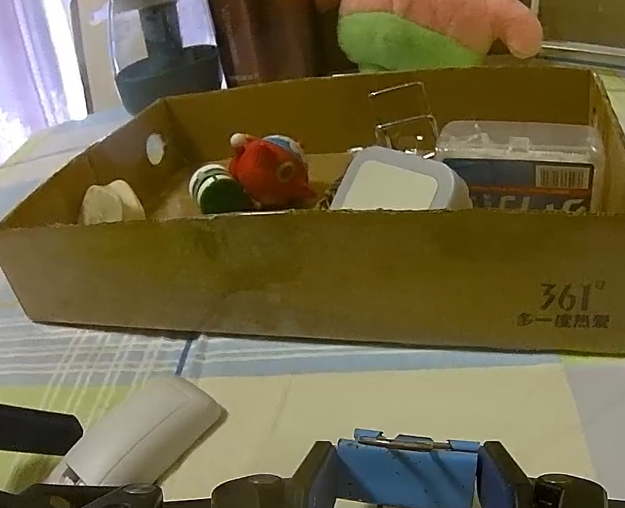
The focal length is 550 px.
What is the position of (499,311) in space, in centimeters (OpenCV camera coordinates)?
(7.2, 2.2, 20.7)

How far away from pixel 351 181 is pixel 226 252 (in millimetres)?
72

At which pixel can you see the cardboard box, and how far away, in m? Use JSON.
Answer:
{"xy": [335, 274], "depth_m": 0.221}

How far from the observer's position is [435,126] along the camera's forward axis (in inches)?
15.30

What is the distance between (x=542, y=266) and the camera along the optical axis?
19.0cm

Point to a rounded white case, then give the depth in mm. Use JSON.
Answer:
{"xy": [398, 185], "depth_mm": 247}

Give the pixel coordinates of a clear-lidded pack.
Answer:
[522, 155]

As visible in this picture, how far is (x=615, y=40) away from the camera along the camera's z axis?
0.495m

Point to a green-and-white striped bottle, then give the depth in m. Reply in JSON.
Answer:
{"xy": [211, 188], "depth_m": 0.350}

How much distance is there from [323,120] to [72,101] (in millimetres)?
1397

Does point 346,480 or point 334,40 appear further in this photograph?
point 334,40

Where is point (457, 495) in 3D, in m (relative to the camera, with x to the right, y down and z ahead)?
(0.035, 0.059, 0.125)

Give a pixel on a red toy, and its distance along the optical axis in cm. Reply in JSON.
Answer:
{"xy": [268, 173], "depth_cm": 34.3}

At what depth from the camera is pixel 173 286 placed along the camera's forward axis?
25.5 centimetres

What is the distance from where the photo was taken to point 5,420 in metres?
0.187

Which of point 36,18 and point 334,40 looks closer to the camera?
point 334,40

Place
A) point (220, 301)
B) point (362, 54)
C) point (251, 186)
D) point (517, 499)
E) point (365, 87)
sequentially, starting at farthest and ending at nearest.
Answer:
point (362, 54) > point (365, 87) > point (251, 186) > point (220, 301) > point (517, 499)

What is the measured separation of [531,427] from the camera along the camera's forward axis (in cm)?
18.4

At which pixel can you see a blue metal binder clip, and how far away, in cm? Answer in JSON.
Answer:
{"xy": [406, 476], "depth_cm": 12.9}

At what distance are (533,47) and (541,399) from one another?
0.406m

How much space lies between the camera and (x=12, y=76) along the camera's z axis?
1524 mm

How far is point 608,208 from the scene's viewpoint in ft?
0.794

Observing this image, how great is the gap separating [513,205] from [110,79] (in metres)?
1.303
